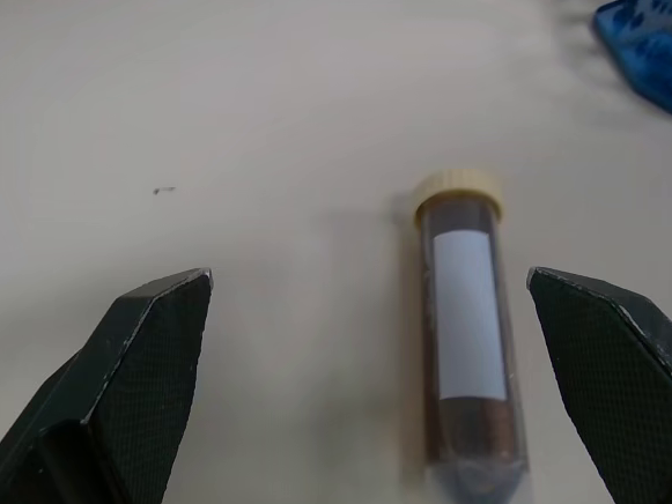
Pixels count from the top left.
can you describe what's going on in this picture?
a capped tube with a blank label lies on a pale, mostly empty surface, between two dark gripper fingers that reach in from the sides. part of something blue pokes in at the top right corner, and there's a small dark mark on the surface to the left.
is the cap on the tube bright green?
no, it's a pale yellow or cream color
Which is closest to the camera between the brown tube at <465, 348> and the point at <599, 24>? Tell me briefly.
The brown tube at <465, 348>, it seems.
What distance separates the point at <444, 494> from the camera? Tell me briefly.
Somewhere near 125 mm.
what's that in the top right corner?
part of a blue patterned object, not clear what
